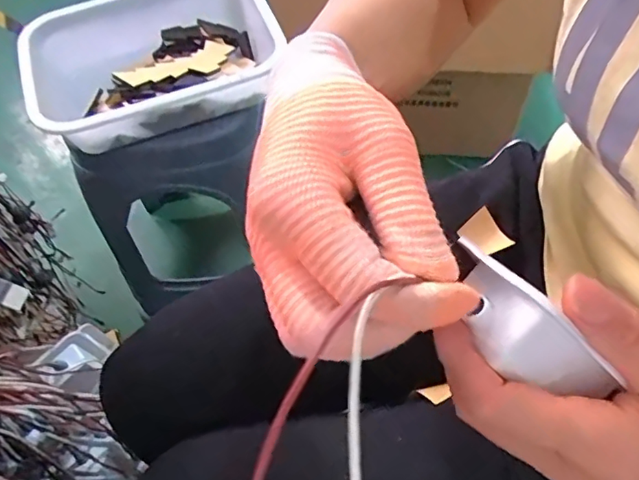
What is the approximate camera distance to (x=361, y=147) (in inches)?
7.69

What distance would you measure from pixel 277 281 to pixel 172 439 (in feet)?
0.83

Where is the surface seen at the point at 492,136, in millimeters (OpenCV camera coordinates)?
(350, -208, 1090)

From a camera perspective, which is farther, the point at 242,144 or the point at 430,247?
the point at 242,144

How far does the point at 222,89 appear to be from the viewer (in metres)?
0.67

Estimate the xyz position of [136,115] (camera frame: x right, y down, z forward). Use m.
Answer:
(-0.218, -0.148, 0.651)

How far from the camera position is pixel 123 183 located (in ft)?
2.53

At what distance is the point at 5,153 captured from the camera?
4.116 ft

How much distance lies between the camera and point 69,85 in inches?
30.28

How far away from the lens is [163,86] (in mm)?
690

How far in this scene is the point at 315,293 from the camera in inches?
7.25

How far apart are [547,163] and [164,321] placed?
328mm

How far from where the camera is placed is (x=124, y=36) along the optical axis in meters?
0.78

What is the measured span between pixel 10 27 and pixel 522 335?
71.46 inches

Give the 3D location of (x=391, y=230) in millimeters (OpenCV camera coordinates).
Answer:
(25, -3, 185)

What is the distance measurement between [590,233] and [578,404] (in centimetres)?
19.7

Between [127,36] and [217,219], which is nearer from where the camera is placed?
[127,36]

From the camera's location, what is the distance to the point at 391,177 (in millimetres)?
191

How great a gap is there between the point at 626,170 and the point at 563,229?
14.4cm

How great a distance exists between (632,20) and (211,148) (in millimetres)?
601

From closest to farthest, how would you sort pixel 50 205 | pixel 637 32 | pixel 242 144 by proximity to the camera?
1. pixel 637 32
2. pixel 242 144
3. pixel 50 205

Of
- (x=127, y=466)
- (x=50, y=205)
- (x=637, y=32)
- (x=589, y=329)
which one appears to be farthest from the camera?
(x=50, y=205)
